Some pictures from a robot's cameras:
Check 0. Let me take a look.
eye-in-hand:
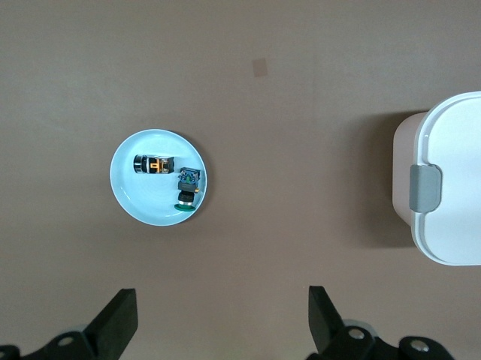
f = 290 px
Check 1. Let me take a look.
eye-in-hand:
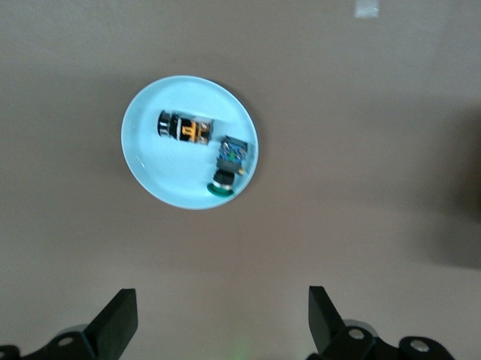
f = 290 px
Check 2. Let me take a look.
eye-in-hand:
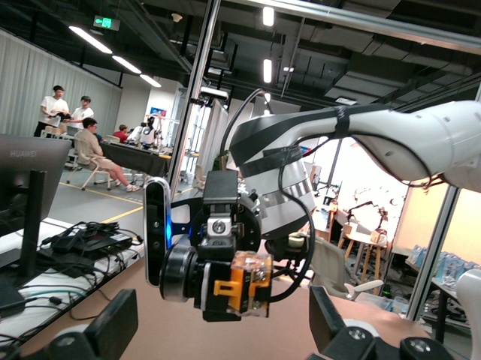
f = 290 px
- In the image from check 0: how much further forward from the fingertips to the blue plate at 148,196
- 16.0 inches
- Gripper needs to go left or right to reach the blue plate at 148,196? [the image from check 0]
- left
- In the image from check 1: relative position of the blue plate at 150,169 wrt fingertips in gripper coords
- left: 4.9 inches, up: 2.4 inches, forward: 10.5 inches
